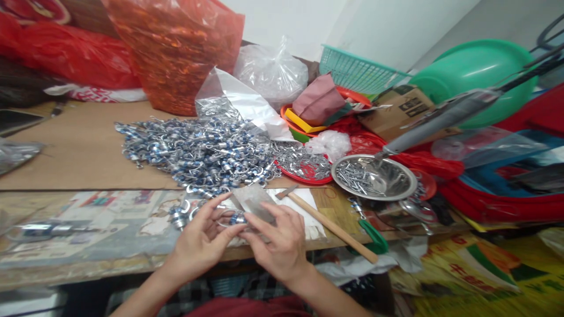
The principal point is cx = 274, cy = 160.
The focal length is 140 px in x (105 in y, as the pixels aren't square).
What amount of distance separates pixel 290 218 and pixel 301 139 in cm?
61.4

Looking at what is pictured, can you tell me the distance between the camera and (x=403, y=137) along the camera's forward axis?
10.76 inches

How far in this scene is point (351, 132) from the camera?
55.2 cm

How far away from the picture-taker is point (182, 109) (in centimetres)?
47.6

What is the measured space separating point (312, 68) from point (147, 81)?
2.102 feet

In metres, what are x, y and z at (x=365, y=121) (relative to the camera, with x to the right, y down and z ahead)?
(0.327, -0.184, 0.501)

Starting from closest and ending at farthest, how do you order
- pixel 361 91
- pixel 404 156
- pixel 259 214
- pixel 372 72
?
pixel 259 214, pixel 372 72, pixel 361 91, pixel 404 156

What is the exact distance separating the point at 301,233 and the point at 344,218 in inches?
8.52

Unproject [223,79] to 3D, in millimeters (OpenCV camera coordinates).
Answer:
(-136, -287, 375)

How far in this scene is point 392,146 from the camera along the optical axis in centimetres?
29.1

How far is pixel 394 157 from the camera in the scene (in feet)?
1.68

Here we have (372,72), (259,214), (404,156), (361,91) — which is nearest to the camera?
(259,214)

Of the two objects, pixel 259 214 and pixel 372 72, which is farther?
pixel 372 72

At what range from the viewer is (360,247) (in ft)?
0.96

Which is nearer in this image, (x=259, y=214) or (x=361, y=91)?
(x=259, y=214)

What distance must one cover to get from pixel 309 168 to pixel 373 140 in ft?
0.96

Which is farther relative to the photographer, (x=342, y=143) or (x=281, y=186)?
(x=342, y=143)

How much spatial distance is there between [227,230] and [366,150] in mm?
535

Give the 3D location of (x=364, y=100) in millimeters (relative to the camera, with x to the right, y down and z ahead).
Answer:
(296, -264, 463)

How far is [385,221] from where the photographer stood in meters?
0.38

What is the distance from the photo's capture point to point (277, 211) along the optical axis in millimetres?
220

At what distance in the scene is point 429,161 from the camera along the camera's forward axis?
46.0cm

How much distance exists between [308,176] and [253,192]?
0.21 meters
